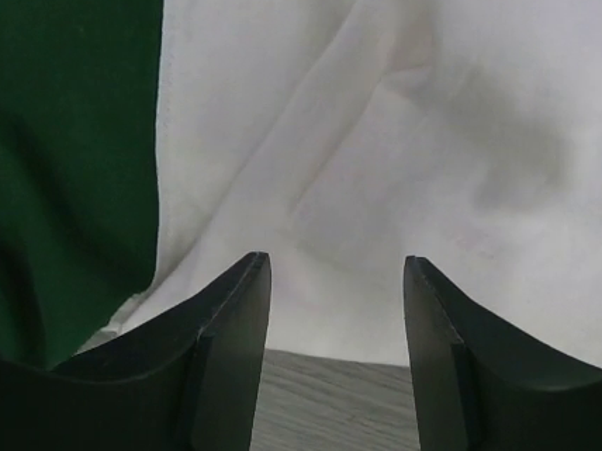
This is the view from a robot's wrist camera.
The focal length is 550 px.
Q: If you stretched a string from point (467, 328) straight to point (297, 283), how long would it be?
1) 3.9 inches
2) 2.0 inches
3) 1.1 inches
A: 1) 3.9 inches
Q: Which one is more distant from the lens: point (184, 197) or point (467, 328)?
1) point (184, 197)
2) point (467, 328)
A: 1) point (184, 197)
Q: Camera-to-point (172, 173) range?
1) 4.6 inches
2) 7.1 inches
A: 2) 7.1 inches
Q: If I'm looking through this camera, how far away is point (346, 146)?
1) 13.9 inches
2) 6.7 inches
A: 2) 6.7 inches
